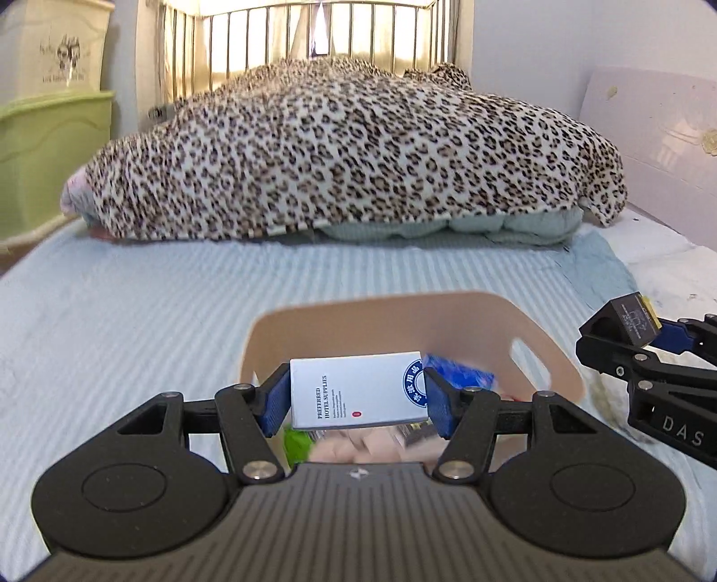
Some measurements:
### What depth does the camera see the spot at pixel 280,43 at?
148.4 centimeters

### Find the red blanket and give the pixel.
I'd need a view that shows the red blanket, and this one doesn't.

### please estimate depth for the pale blue striped bed sheet seen at 135,314
47.8 centimeters

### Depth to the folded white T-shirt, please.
The camera can't see the folded white T-shirt from here.

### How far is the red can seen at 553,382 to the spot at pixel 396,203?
I don't see the red can anywhere in the frame.

### At which pixel can you see the blue packet, and how far away, in centimeters?
462,378, 36.8 centimeters

### Find a beige plastic basket. Give the pixel, then the depth in centimeters.
550,354, 30.0 centimeters

### Compute the norm of the vector from the spot at pixel 276,341 to the spot at pixel 320,13.
193.9 centimeters

### Straight-line distance, the leopard-print blanket seen at 358,156 to the spot at pixel 587,173?
56.9 centimeters

